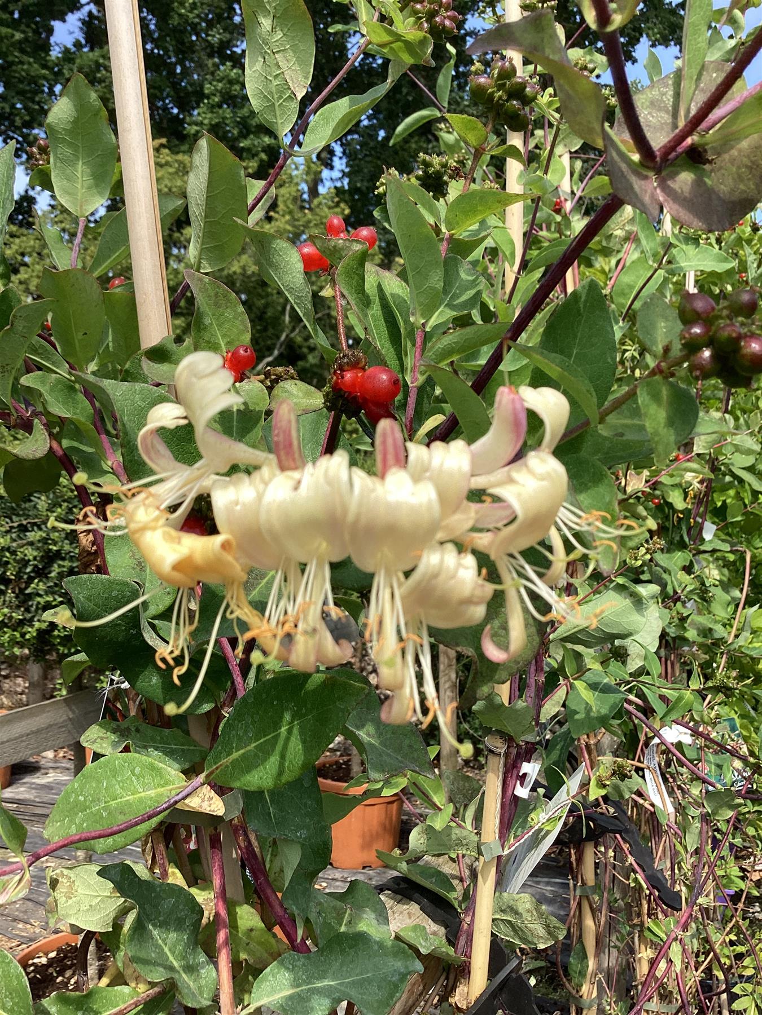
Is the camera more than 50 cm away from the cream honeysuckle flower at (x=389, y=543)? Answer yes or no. No
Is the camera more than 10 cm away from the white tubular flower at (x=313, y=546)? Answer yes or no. Yes
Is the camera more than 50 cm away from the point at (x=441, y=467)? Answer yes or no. No
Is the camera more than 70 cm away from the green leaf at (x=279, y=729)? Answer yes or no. No
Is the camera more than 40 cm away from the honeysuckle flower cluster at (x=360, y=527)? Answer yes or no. No
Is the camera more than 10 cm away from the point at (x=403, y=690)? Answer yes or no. Yes
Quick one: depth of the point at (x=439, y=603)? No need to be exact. 22 cm
